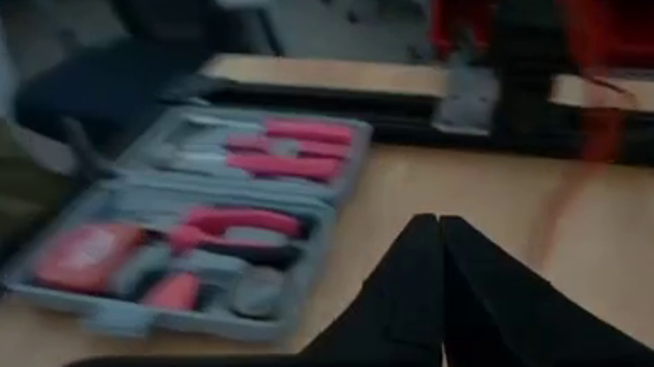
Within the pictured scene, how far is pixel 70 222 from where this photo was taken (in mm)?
450

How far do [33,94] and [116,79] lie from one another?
17.4 cm

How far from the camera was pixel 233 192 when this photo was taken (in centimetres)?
46.6

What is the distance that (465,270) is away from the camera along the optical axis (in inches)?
3.17

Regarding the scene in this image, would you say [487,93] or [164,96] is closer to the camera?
[487,93]

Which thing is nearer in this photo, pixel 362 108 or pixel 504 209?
pixel 504 209

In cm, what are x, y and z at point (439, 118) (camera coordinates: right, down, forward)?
(11.1, -6.4, 53.1)

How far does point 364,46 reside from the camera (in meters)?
2.642

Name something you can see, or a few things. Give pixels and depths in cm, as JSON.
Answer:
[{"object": "grey tool tray", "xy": [210, 275], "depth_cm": 39.9}]

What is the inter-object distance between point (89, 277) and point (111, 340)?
4.5 cm

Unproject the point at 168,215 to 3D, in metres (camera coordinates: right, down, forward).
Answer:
(-0.122, 0.024, 0.450)

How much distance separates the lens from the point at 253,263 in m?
0.404

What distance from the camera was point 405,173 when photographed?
504mm

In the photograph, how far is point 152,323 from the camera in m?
0.365

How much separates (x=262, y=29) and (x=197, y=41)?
32.6 cm

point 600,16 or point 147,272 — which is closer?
point 147,272

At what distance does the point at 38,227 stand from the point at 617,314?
16.82 inches

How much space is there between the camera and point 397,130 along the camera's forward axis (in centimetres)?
53.7
